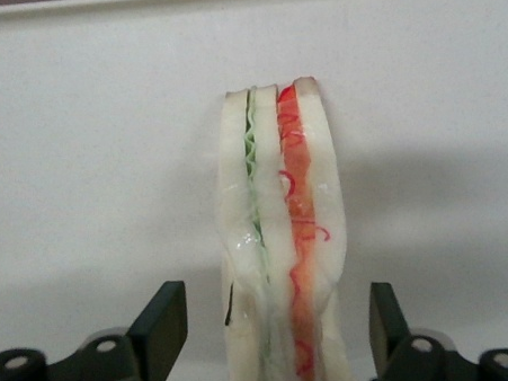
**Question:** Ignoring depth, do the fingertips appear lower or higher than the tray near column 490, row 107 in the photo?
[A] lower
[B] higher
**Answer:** A

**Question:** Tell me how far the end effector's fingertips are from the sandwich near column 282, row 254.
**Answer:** 1.8 centimeters

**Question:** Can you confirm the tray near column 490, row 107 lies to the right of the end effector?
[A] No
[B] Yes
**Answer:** B

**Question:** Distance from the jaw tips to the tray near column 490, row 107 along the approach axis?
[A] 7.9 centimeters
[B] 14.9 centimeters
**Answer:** A

